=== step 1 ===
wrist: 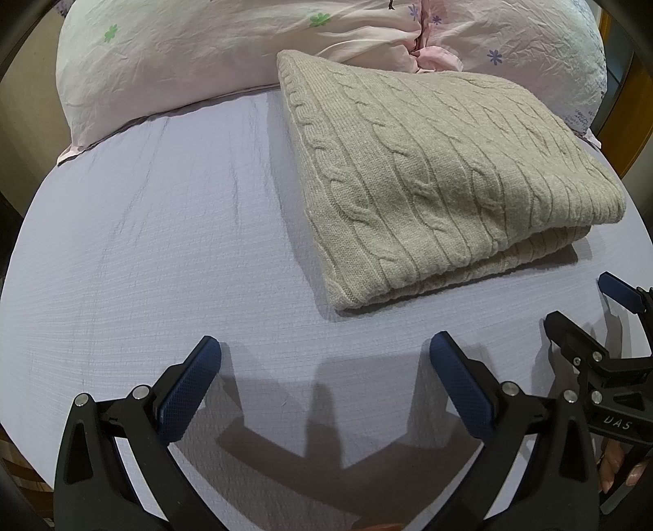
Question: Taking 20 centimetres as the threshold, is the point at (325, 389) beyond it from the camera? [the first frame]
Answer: No

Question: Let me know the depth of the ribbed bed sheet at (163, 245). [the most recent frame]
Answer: The depth is 15.0 centimetres.

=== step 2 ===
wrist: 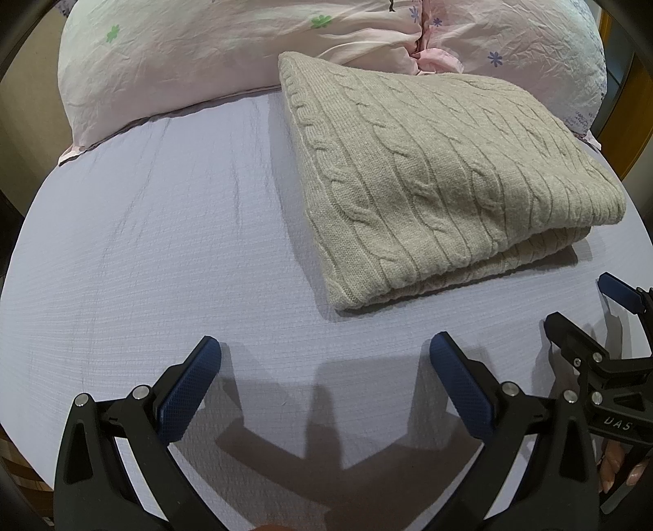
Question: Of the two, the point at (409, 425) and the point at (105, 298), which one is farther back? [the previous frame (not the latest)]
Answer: The point at (105, 298), by depth.

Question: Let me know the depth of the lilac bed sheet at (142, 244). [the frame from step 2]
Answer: About 15.2 centimetres.

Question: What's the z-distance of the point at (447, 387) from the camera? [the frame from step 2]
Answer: 9.4 centimetres, roughly.

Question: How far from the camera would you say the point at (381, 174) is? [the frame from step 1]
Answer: Maybe 10.3 centimetres.

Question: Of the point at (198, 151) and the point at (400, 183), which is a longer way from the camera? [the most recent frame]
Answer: the point at (198, 151)

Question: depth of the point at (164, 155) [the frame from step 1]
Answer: Depth: 19.5 centimetres.

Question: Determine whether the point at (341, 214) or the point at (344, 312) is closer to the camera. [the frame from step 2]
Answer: The point at (341, 214) is closer to the camera.

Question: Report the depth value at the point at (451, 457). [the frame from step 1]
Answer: Estimated at 9.4 centimetres.

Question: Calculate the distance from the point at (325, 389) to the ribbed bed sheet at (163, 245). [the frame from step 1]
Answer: About 13.8 centimetres, straight-line.

